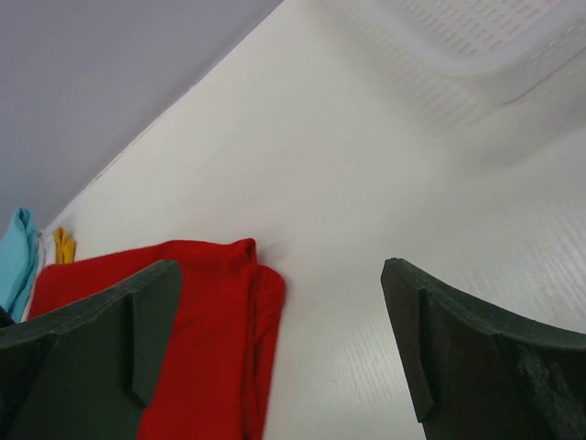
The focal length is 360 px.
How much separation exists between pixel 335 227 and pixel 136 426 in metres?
0.250

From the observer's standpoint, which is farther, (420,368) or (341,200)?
(341,200)

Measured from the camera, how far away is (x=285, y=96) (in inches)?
16.92

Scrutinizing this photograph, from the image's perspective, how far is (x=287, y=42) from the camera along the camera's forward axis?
1.500 ft

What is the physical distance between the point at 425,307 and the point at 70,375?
91 millimetres

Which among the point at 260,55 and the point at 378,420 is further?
the point at 260,55

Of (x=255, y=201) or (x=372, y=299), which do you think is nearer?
(x=372, y=299)

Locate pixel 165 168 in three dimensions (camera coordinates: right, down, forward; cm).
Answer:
(-19.6, -8.1, 53.9)

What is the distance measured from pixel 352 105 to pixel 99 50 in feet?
1.189

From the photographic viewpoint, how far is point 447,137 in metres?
0.299

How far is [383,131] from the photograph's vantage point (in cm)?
33.6

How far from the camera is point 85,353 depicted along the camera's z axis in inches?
3.25

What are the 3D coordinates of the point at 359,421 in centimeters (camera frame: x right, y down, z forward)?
(4.9, 15.2, 27.3)

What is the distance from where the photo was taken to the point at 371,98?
0.355 meters

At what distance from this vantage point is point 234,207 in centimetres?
42.3

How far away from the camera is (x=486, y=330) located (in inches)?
2.94

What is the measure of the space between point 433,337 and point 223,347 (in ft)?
0.898

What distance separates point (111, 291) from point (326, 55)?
0.380 m

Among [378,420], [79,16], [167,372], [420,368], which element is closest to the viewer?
[420,368]

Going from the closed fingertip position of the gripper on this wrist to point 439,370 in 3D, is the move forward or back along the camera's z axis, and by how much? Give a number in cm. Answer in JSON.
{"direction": "back", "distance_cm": 5.4}

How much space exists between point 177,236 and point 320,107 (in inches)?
9.73

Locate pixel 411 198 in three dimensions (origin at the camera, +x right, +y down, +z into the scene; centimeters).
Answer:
(9.7, -2.0, 30.1)

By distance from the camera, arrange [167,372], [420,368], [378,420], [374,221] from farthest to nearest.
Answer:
[167,372], [374,221], [378,420], [420,368]

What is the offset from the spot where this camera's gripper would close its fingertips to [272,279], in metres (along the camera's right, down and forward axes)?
(-0.016, 0.035, 0.194)

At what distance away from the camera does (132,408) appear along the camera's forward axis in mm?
105

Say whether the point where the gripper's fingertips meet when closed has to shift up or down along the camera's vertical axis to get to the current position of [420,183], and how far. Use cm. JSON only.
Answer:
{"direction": "up", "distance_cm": 5.2}

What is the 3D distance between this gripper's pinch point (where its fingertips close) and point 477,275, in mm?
174
